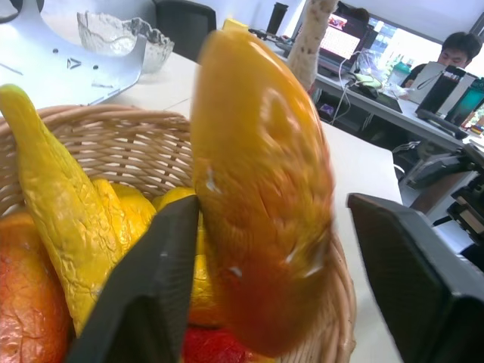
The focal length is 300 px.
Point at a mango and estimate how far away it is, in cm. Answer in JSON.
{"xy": [262, 197], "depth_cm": 8.0}
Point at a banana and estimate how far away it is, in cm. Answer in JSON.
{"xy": [57, 212], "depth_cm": 15.0}
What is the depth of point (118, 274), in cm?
6.4
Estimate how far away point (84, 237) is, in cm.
15.0
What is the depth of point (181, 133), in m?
0.234
